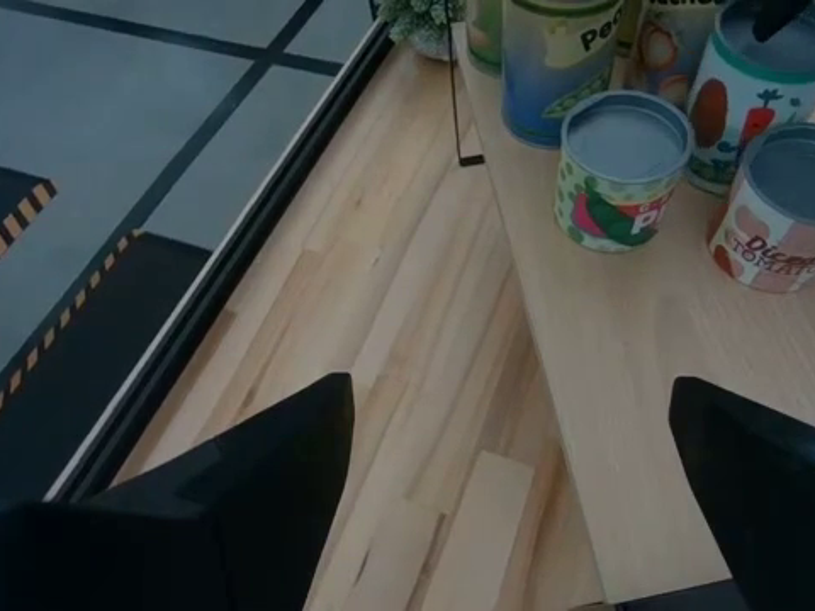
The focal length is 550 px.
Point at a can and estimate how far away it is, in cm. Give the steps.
Pixel: (627, 133)
Edge pixels: (616, 251), (631, 92)
Apparent span = √((631 - 616)² + (251 - 92)²) = 160 px
Physical span ≈ 8.3 cm
Distance from the camera = focal length · physical span / apparent span = 550 · 8.3 / 160 = 28.5 cm
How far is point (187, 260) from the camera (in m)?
1.605
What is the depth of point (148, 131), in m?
1.948
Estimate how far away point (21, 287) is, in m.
1.620
